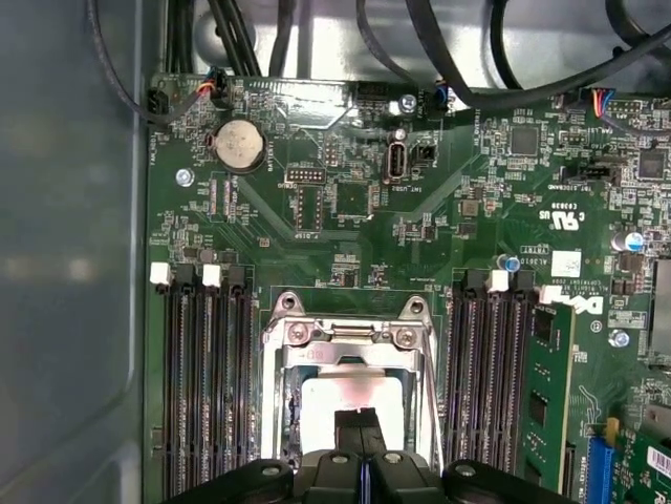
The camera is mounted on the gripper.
> Work out how far the cpu cover near <348, 338> is from the camera's viewpoint. Give it in centimeters. Roughly is fine. Tell me briefly.
Estimated at 18 cm.
> Which is nearer to the camera, would you say: pixel <107, 327> or pixel <367, 275>? Tell me briefly.
Pixel <107, 327>, by the look of it.
> i need the depth for pixel <103, 84>
Give it in centimeters. Roughly is fine. Answer in a sentence.
That's 15 cm.
